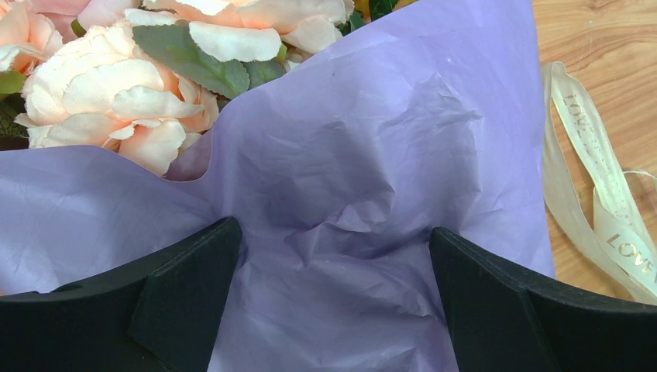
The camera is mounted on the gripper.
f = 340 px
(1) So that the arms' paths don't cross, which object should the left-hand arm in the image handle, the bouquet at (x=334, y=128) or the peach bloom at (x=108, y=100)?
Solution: The peach bloom.
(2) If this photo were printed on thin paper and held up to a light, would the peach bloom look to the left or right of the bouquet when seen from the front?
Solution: Left.
